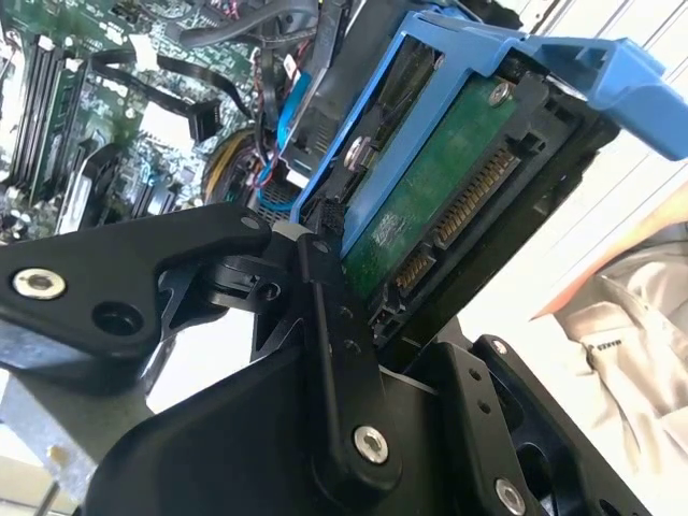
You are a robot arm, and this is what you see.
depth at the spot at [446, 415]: 86 millimeters
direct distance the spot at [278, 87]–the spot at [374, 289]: 230 millimeters
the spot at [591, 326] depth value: 611 millimeters
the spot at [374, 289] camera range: 111 millimeters
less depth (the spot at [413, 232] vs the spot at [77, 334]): the spot at [77, 334]
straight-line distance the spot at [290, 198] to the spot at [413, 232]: 235 millimeters
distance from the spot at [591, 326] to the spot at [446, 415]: 629 millimeters
